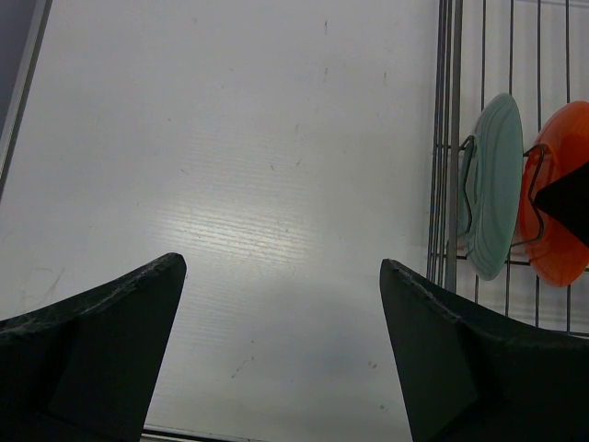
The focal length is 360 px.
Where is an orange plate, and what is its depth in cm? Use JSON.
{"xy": [559, 257], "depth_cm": 26.5}
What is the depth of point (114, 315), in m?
0.095
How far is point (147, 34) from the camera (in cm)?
38.5
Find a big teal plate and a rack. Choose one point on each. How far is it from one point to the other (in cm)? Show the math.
Big teal plate: at (491, 179), depth ≈ 24.5 cm
Rack: at (448, 271), depth ≈ 35.3 cm
Offset in the image plane ≈ 7.8 cm
Depth offset = 35.3 - 24.5 = 10.8 cm
Total distance = sqrt(offset in the image plane^2 + depth offset^2) = sqrt(7.8^2 + 10.8^2) = 13.3 cm
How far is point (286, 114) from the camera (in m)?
0.377
